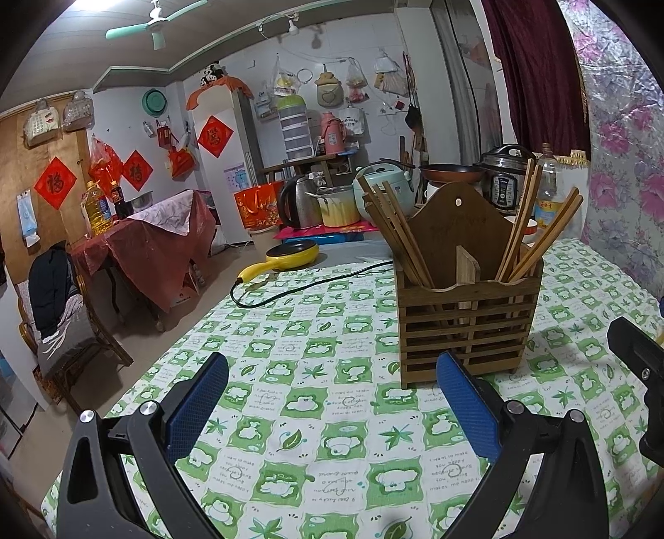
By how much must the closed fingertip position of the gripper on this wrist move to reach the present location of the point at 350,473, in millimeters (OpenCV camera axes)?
(14, 124, 38)

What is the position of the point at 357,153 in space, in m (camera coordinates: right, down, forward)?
(0.235, -1.219, 2.193)

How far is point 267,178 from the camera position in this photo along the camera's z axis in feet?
7.715

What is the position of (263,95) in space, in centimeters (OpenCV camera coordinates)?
(-69.5, -185.9, 197.7)

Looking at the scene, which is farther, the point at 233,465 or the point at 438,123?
the point at 438,123

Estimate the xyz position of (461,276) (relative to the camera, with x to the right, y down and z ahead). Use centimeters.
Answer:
(12.6, -0.6, 22.8)

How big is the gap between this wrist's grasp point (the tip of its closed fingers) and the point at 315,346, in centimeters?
21.6

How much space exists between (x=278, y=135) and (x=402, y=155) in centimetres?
122.1

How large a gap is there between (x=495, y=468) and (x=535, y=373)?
0.865 feet

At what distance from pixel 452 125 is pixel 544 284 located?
201.5 cm

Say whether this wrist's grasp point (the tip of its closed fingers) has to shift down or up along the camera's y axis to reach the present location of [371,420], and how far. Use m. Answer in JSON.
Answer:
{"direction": "down", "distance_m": 0.098}

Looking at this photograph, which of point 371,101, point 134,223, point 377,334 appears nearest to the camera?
point 377,334

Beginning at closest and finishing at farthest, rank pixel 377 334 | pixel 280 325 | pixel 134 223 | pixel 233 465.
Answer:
pixel 233 465, pixel 377 334, pixel 280 325, pixel 134 223

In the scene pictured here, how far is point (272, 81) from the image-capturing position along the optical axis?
1.899 metres

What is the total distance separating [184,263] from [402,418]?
5.754ft

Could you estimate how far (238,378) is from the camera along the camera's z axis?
298 mm

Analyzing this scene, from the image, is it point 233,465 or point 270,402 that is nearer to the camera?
point 233,465

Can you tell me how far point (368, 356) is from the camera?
30.6 centimetres

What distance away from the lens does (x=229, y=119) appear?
186.9 cm

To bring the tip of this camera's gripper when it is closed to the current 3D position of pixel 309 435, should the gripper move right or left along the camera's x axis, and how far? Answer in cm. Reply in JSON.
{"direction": "left", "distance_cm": 2.2}

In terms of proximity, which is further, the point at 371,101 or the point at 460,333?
the point at 371,101

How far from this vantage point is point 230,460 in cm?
18.4

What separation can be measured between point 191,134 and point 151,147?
50.2 cm

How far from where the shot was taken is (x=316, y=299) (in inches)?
18.33

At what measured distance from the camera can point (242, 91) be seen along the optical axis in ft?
6.173

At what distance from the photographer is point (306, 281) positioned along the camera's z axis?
0.568 metres

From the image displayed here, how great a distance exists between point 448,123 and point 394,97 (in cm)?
54.5
